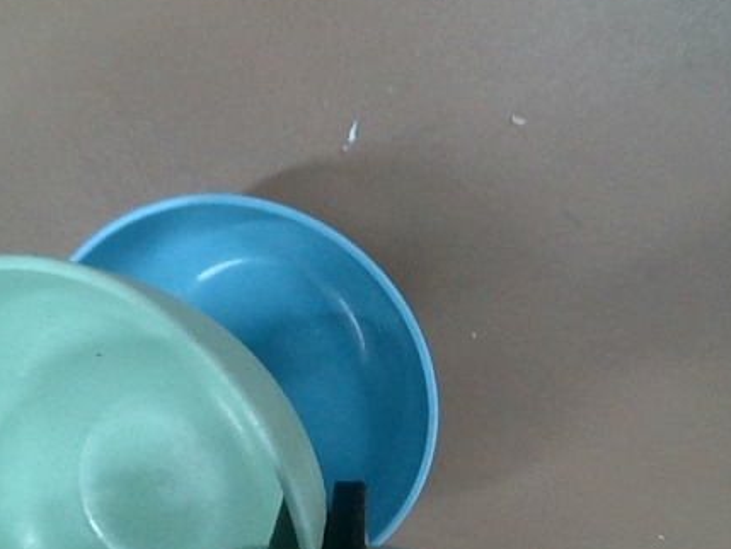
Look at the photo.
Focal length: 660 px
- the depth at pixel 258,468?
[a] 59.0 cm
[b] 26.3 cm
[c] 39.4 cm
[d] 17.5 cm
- d
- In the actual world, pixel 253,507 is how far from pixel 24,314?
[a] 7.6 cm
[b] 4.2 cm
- a
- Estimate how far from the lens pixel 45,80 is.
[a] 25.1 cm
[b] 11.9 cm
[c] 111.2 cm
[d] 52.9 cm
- a
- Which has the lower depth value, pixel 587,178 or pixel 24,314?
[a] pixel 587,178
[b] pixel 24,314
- b
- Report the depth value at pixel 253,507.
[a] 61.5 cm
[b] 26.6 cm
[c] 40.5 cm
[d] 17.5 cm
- d
